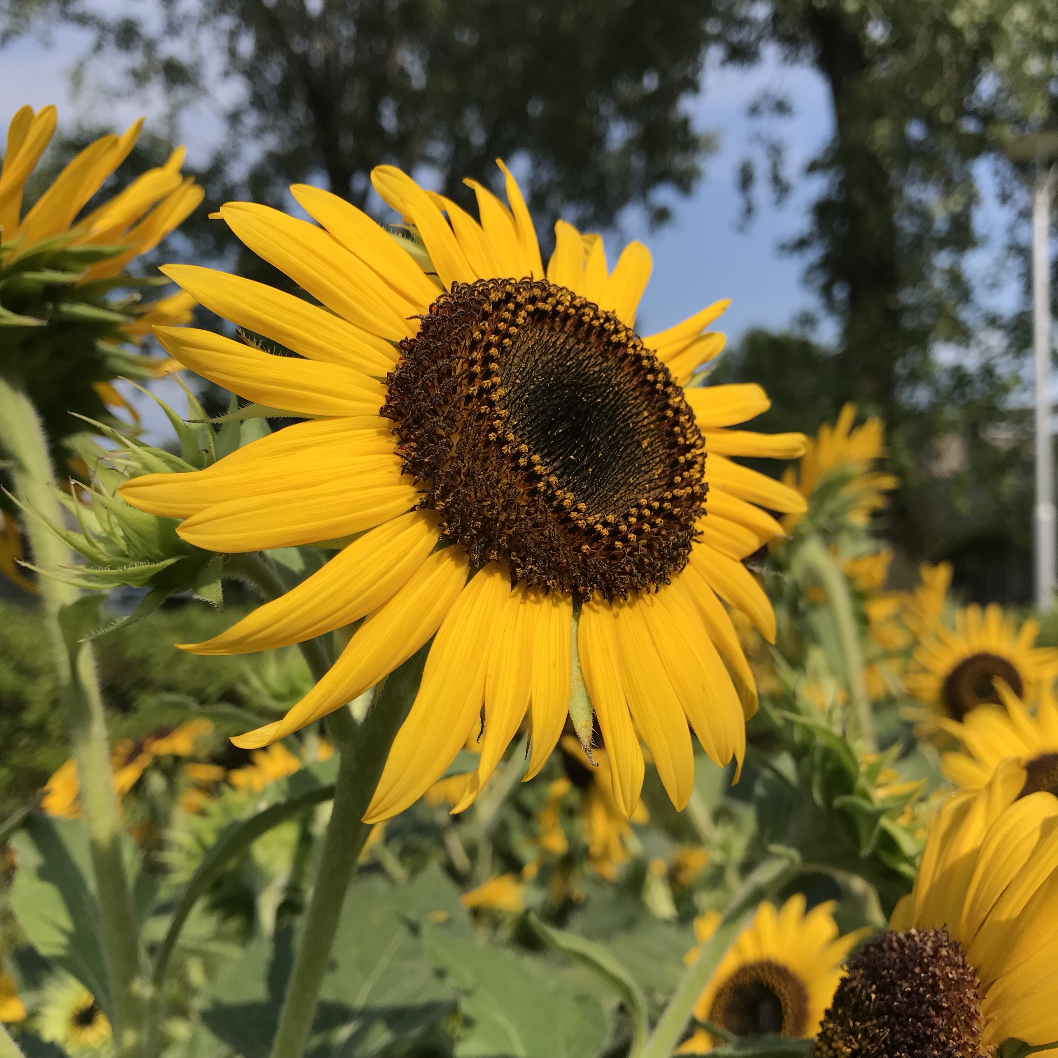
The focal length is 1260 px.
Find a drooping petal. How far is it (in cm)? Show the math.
Pixel: (442, 696)
Endpoints: (379, 821), (499, 567)
Apparent span = √((499 − 379)² + (821 − 567)²) = 281 px
True span ≈ 6.3 cm
Depth = focal length × true span ÷ apparent span = 1260 × 6.3 ÷ 281 = 28.2 cm
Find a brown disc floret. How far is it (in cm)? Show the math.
Pixel: (547, 438)
Endpoints: (427, 314), (677, 571)
Apparent span = √((677 − 427)² + (571 − 314)²) = 359 px
True span ≈ 9.3 cm
Depth = focal length × true span ÷ apparent span = 1260 × 9.3 ÷ 359 = 32.6 cm
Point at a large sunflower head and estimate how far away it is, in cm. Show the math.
Pixel: (486, 484)
Endpoints: (221, 209), (740, 759)
Apparent span = √((740 − 221)² + (759 − 209)²) = 756 px
True span ≈ 18.5 cm
Depth = focal length × true span ÷ apparent span = 1260 × 18.5 ÷ 756 = 30.8 cm
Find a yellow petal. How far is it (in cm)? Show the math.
Pixel: (261, 477)
Endpoints: (124, 498), (399, 456)
Apparent span = √((399 − 124)² + (498 − 456)²) = 278 px
True span ≈ 6.1 cm
Depth = focal length × true span ÷ apparent span = 1260 × 6.1 ÷ 278 = 27.6 cm
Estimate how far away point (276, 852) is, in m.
0.501
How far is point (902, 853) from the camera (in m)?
0.345
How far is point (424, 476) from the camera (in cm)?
30.1
